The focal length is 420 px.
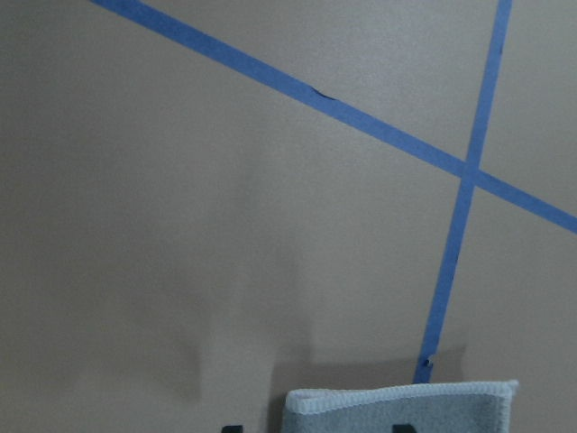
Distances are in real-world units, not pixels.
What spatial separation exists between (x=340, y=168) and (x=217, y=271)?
8.0 cm

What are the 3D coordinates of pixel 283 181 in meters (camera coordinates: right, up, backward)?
(-0.002, 0.018, -0.201)

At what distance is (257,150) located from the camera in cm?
19.8

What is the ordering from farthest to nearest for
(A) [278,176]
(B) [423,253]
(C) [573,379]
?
1. (C) [573,379]
2. (B) [423,253]
3. (A) [278,176]

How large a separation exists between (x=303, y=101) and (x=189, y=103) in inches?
2.19

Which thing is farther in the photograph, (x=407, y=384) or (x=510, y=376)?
(x=510, y=376)

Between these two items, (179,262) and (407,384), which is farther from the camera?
(407,384)

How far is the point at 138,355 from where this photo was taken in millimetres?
175

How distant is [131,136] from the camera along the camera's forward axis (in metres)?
0.180

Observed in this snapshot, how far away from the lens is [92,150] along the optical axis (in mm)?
174

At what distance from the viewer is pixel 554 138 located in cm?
26.5

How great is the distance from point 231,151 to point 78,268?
0.082 meters

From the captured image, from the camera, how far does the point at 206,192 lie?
0.189 metres

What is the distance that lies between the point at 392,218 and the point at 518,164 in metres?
0.096

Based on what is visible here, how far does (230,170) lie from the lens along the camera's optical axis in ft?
0.633

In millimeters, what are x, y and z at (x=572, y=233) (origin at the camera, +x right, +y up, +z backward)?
(179, -9, -263)

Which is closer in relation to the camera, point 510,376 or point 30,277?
point 30,277

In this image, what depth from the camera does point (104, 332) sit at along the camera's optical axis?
6.74 inches

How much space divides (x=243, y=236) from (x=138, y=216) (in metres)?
0.047

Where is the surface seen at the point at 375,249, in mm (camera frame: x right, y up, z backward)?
(45, -16, -216)

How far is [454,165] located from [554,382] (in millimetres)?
145

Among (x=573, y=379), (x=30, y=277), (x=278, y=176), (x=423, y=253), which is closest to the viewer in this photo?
(x=30, y=277)

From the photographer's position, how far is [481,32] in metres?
0.251
